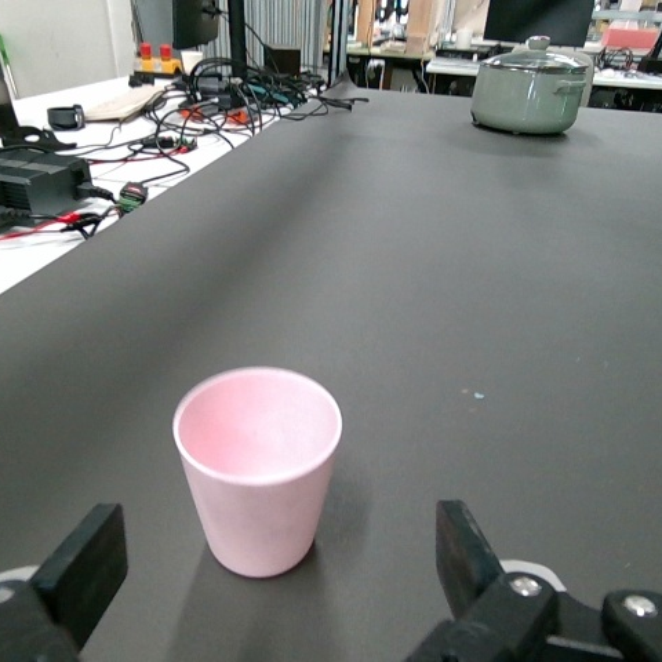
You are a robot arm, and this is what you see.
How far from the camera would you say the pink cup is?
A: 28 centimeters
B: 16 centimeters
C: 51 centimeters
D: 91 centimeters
A

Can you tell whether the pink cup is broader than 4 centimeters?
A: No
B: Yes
B

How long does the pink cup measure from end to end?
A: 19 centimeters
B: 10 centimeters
B

